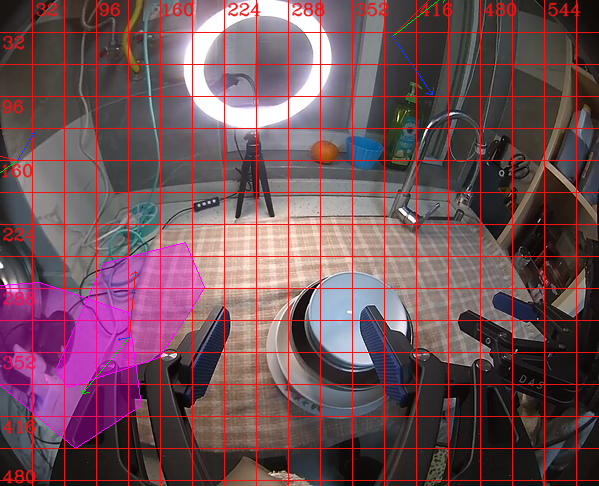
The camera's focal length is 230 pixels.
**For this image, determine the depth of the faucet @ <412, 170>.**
45.5 cm

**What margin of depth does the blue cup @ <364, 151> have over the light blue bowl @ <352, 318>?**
32.4 cm

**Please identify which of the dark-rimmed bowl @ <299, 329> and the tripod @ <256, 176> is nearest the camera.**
The dark-rimmed bowl

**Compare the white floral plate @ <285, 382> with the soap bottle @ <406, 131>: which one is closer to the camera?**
The white floral plate

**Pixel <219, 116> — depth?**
35.2 cm

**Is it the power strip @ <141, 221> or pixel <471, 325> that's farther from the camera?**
The power strip @ <141, 221>

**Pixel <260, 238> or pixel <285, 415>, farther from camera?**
Pixel <260, 238>

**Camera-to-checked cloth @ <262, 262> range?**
41.7 cm

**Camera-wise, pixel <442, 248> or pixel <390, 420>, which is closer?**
Pixel <390, 420>

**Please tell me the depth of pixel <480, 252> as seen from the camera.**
49.3 cm

